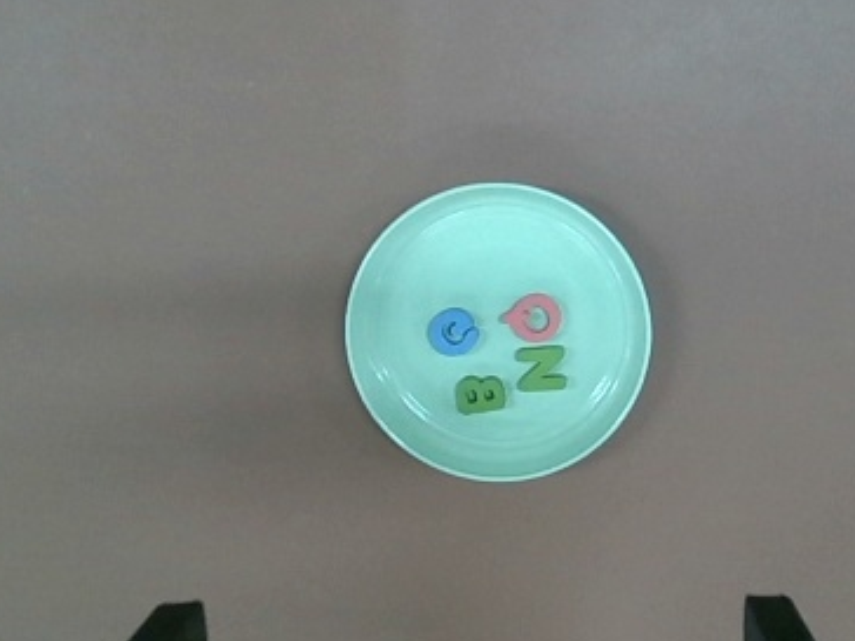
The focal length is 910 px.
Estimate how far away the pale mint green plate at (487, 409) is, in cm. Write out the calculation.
Real span ≈ 19.8 cm
Opposite edges: (346, 332), (649, 332)
Apparent span = 649 − 346 = 303 px
Distance = focal length × real span / apparent span = 910 × 19.8 / 303 = 59.5 cm
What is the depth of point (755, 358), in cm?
61.1
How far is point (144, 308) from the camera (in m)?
0.620
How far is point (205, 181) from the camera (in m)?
0.605
